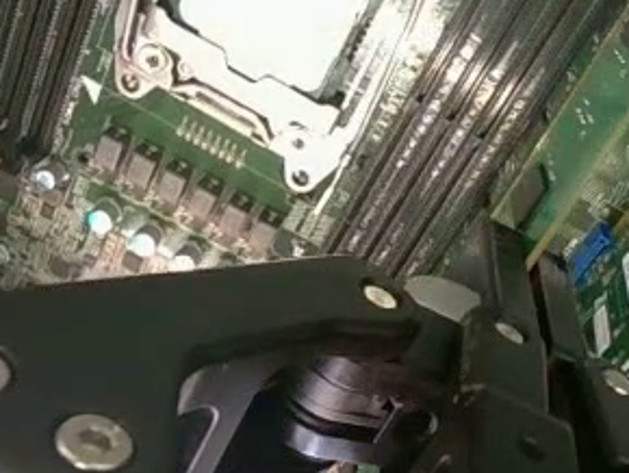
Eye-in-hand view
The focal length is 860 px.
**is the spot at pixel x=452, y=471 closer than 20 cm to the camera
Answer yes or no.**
yes

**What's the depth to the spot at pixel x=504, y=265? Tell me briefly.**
I'd say 14.8 cm.

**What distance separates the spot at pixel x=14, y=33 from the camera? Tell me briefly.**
I'd say 27.0 cm.

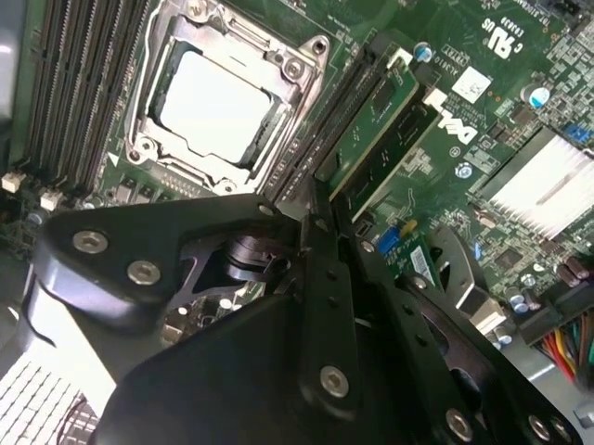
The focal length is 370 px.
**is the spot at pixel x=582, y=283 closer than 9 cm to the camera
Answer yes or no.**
no

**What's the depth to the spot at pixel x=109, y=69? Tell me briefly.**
I'd say 16.9 cm.

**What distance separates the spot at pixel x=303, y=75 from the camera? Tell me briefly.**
I'd say 16.3 cm.

